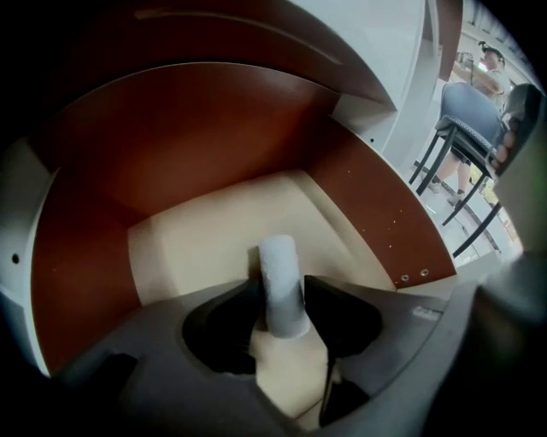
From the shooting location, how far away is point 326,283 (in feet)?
0.259

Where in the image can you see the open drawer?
(196, 247)

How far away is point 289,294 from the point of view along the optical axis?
99mm

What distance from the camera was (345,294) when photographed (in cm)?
5.8
